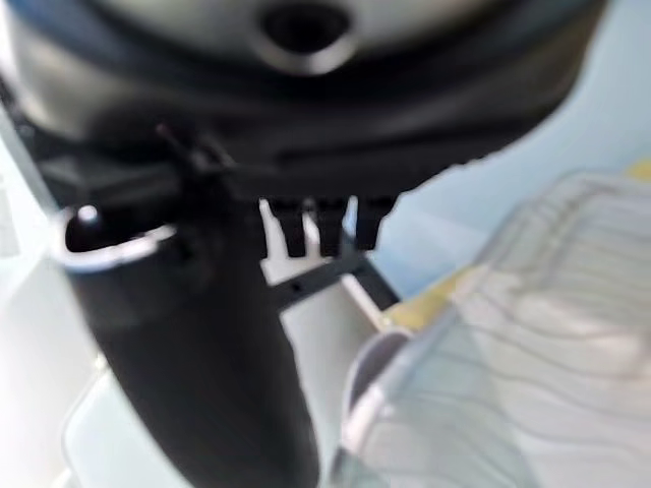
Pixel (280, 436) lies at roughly 7.6 cm from the camera.
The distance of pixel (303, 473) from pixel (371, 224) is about 9.0 cm.
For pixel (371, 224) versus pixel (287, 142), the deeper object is pixel (371, 224).
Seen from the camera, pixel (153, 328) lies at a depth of 5.6 cm.
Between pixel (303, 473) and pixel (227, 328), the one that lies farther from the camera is pixel (303, 473).
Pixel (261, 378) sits 6.8 cm from the camera.
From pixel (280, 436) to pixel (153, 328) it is 4.3 cm.
